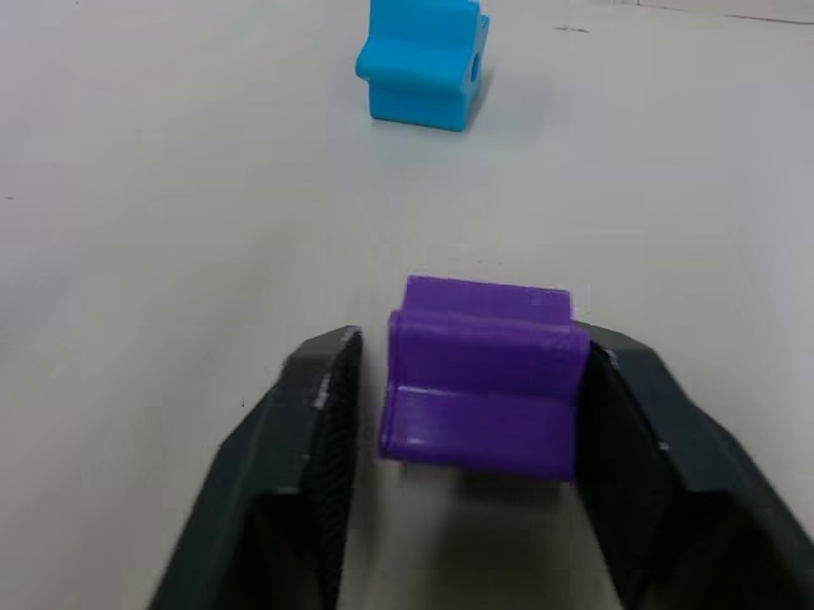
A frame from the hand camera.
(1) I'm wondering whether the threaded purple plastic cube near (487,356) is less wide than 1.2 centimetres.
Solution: No
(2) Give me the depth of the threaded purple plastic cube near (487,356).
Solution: 8.0 centimetres
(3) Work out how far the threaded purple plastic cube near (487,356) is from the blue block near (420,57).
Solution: 9.1 centimetres
